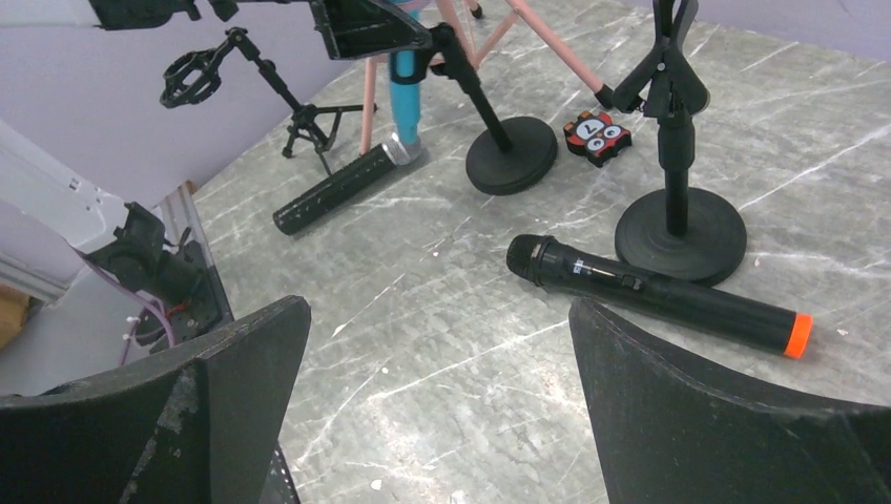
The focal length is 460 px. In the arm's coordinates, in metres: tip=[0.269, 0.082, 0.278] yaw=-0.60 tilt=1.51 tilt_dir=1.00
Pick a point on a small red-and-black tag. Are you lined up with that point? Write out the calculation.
Small red-and-black tag: at (595, 139)
Where the gripper would land, going straight down: (579, 465)
Offset right in the image ≈ 0.072 m
Offset up in the image ≈ 0.327 m
Image right, in the arm's axes = (cos(yaw), sin(yaw)) = (cos(-0.60), sin(-0.60)) = (0.825, -0.565)
Image up, in the arm's axes = (-sin(yaw), cos(yaw)) = (0.565, 0.825)
Move = offset right × image right + offset up × image up = 0.072 × (0.825, -0.565) + 0.327 × (0.565, 0.825) = (0.244, 0.229) m
Target = tip + move = (0.269, 0.082) + (0.244, 0.229) = (0.513, 0.311) m
Distance to move = √(0.244² + 0.229²) = 0.335 m
Lined up (within 0.02 m)? 0.335 ≥ 0.02, so no
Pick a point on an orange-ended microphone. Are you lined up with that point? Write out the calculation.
Orange-ended microphone: at (657, 297)
Where the gripper would land, going straight down: (579, 465)
Offset right in the image ≈ 0.086 m
Offset up in the image ≈ 0.115 m
Image right, in the arm's axes = (cos(yaw), sin(yaw)) = (cos(-0.60), sin(-0.60)) = (0.825, -0.565)
Image up, in the arm's axes = (-sin(yaw), cos(yaw)) = (0.565, 0.825)
Move = offset right × image right + offset up × image up = 0.086 × (0.825, -0.565) + 0.115 × (0.565, 0.825) = (0.136, 0.046) m
Target = tip + move = (0.269, 0.082) + (0.136, 0.046) = (0.405, 0.128) m
Distance to move = √(0.136² + 0.046²) = 0.144 m
Lined up (within 0.02 m)? 0.144 ≥ 0.02, so no
